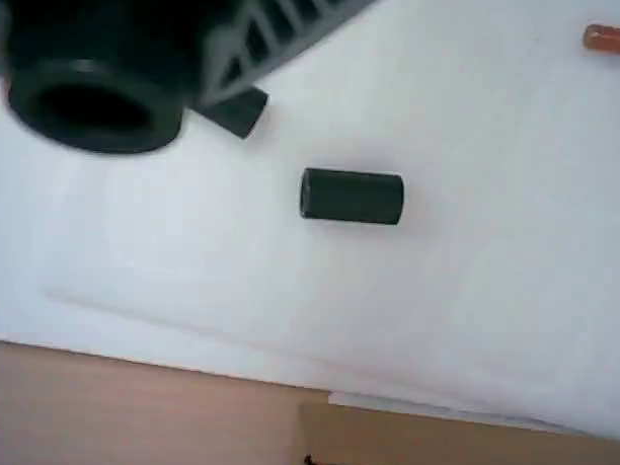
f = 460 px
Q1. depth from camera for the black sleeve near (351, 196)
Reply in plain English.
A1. Depth: 0.044 m.

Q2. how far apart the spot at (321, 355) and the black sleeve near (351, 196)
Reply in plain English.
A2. I get 0.017 m.

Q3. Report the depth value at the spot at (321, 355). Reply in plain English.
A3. Depth: 0.047 m.

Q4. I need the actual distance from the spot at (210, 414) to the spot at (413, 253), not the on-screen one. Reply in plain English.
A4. Close to 0.026 m.

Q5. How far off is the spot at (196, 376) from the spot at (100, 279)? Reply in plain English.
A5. About 0.014 m, straight-line.

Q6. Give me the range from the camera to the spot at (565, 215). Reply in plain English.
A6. Maybe 0.049 m.

